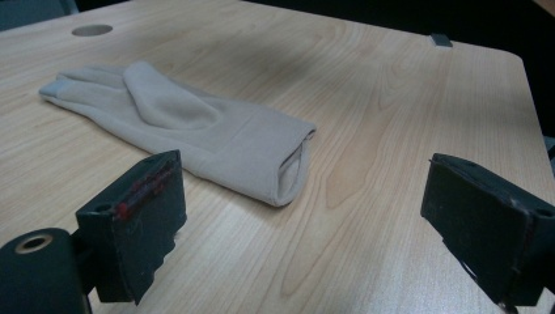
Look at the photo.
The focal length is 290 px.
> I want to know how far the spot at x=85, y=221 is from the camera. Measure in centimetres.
~6.2 centimeters
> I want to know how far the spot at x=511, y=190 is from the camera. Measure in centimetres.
~6.8 centimeters
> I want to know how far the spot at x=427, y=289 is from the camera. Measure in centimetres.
~13.4 centimeters
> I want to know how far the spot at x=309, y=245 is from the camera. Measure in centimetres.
~15.1 centimeters
